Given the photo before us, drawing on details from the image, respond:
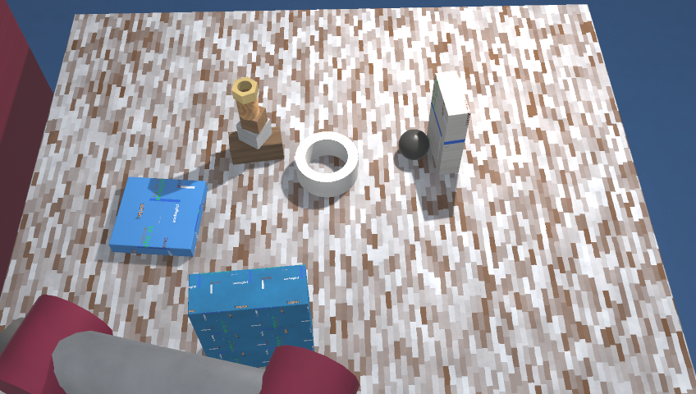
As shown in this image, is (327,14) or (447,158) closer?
(447,158)

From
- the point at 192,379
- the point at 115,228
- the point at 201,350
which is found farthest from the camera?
the point at 115,228

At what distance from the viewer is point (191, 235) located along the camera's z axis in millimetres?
1239

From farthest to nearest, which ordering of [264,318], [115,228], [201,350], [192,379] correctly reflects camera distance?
[115,228] > [201,350] > [264,318] > [192,379]

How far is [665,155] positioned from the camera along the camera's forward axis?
7.395 ft

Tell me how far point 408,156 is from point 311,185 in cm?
18.5

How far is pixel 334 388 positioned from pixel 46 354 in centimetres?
31.1

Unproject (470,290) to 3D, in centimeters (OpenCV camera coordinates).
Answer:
(20.2, 15.4, 121.0)

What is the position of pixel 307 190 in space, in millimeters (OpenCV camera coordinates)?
(-73, -13, 1316)

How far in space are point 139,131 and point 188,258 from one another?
301 millimetres

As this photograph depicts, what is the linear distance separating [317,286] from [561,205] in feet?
1.50

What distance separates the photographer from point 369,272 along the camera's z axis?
1.23 metres

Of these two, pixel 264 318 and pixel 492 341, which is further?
pixel 492 341

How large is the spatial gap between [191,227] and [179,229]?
21mm

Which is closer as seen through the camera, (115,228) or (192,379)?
(192,379)

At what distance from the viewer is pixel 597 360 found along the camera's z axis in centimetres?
114.2

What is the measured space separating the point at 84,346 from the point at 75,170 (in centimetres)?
66.5

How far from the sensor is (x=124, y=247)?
123.7 cm

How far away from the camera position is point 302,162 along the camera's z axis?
129.7 centimetres

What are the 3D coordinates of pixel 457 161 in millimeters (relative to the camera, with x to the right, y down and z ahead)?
(195, -64, 1309)

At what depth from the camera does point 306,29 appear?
1546mm

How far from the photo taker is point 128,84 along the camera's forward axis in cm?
146.4

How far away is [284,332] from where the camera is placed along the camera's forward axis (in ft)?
3.40
